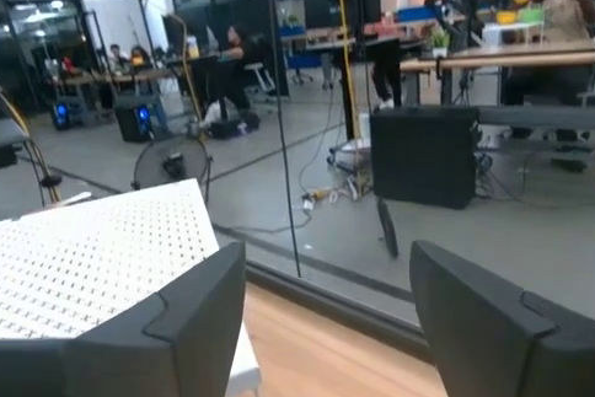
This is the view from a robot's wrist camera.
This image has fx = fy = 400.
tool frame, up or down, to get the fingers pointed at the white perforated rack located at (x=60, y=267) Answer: down
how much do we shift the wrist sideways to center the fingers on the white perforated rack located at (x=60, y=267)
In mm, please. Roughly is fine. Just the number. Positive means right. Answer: -197
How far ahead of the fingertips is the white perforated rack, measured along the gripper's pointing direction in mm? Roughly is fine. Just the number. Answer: 177
